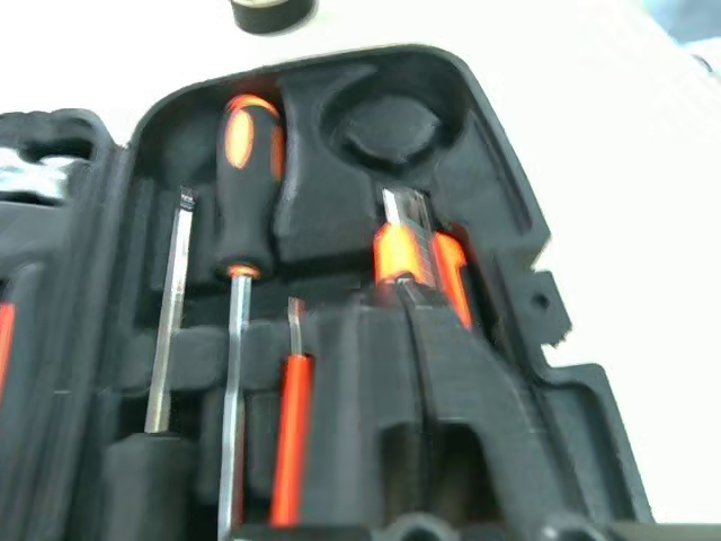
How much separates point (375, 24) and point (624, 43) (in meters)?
0.125

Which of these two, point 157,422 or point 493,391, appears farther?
point 157,422

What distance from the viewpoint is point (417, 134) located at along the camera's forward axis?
173mm

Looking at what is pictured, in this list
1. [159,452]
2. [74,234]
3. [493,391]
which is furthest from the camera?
[74,234]

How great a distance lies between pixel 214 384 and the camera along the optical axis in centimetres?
13.0

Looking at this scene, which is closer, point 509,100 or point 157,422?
point 157,422

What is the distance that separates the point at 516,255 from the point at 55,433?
0.462ft

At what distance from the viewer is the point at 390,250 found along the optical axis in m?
0.129

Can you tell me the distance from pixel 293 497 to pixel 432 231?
3.55 inches

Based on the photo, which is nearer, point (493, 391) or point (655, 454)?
point (493, 391)

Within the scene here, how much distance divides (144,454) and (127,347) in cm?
3.6

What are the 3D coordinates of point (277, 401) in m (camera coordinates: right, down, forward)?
(-0.024, 0.037, 0.128)

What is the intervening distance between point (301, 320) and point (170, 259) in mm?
56

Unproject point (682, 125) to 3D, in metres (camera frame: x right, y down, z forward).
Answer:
(0.135, -0.063, 0.183)

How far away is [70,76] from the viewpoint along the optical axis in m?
0.257

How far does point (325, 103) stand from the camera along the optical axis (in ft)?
0.587

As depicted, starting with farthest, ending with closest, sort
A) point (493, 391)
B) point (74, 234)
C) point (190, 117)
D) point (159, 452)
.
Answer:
point (190, 117)
point (74, 234)
point (159, 452)
point (493, 391)

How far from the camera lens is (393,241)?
0.132m

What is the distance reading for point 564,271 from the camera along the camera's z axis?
0.160m

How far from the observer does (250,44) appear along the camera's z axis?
0.248 meters

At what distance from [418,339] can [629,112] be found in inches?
7.17

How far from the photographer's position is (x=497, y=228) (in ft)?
0.462

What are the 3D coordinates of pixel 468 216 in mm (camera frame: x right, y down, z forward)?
(35, -19, 146)
